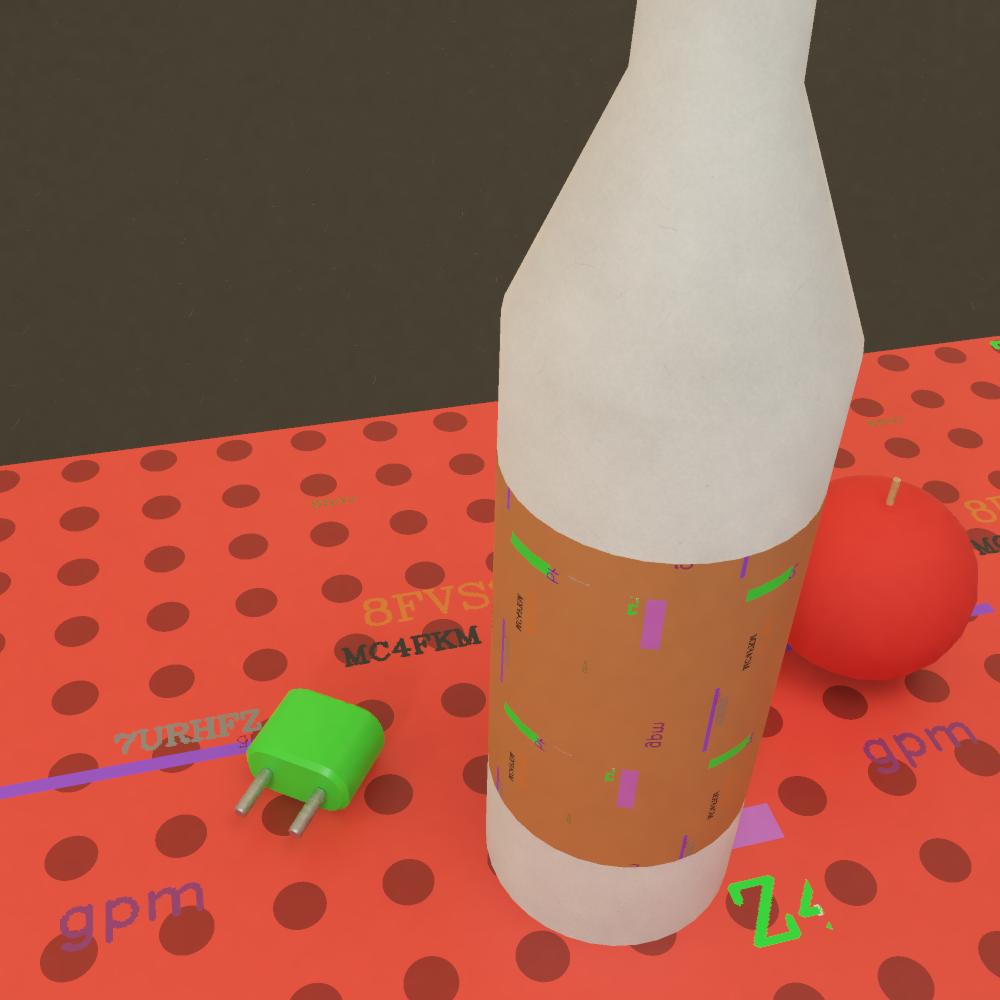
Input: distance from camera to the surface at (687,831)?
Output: around 30.1 cm
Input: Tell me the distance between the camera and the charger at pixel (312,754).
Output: around 35.5 cm
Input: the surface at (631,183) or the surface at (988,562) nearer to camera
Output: the surface at (631,183)
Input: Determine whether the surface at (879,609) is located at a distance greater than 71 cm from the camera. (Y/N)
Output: N
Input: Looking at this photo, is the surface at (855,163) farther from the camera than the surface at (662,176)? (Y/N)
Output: Y
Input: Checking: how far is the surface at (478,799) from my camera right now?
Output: around 37.0 cm
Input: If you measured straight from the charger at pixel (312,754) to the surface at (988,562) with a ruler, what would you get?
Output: around 28.2 cm
